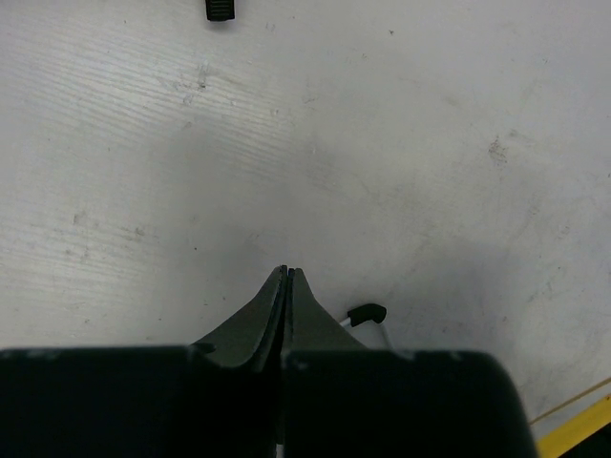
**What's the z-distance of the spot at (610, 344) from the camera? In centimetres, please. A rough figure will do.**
Roughly 33 cm.

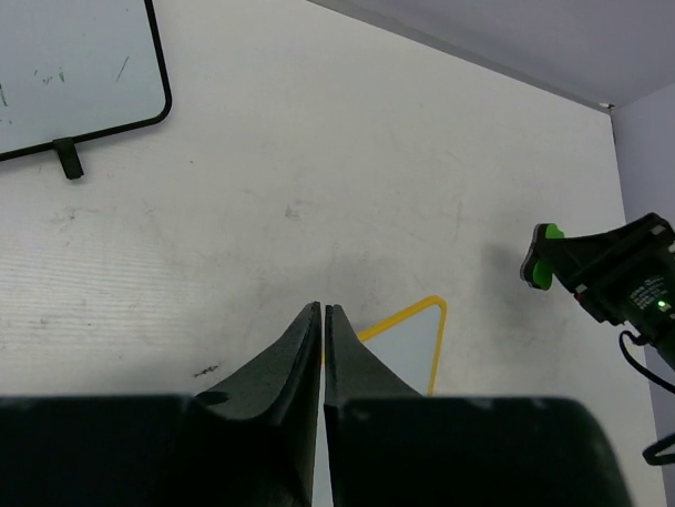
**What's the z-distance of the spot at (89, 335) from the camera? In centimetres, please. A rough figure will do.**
Roughly 34 cm.

